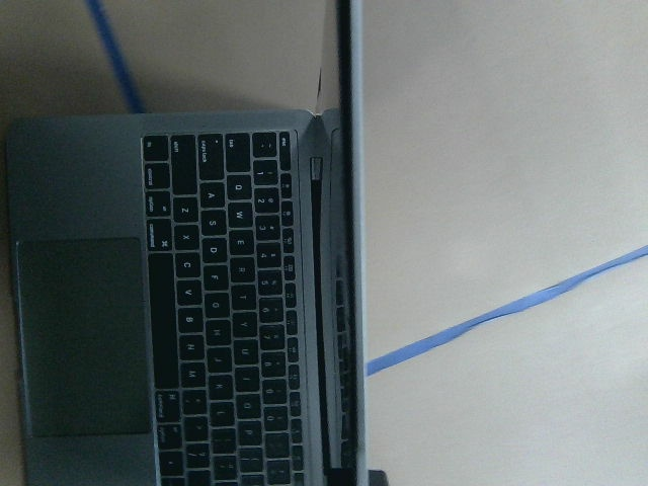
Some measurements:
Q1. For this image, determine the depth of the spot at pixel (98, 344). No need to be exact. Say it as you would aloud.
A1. thirty-two centimetres

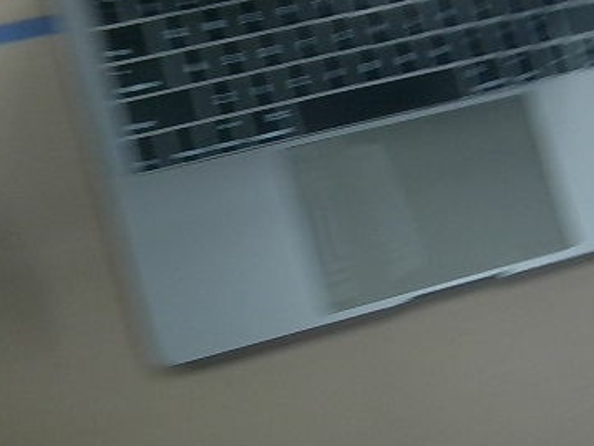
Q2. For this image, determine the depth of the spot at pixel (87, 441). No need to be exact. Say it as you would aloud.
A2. thirty-seven centimetres

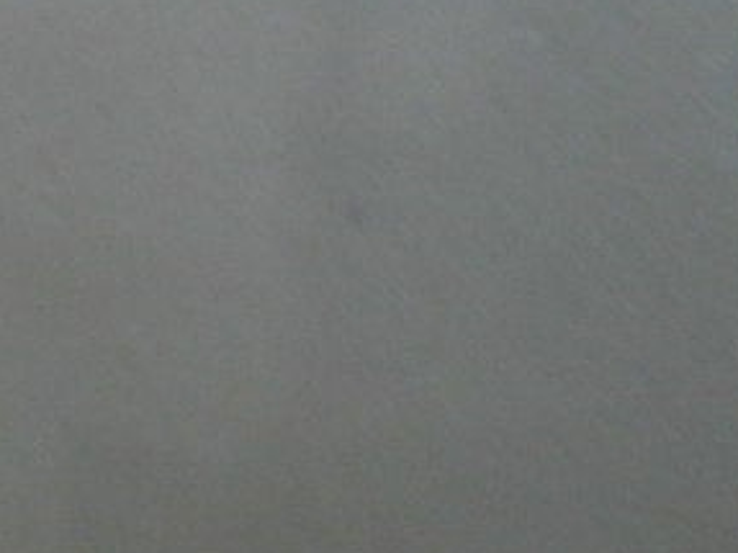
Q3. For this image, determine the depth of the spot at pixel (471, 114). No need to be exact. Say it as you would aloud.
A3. twenty centimetres

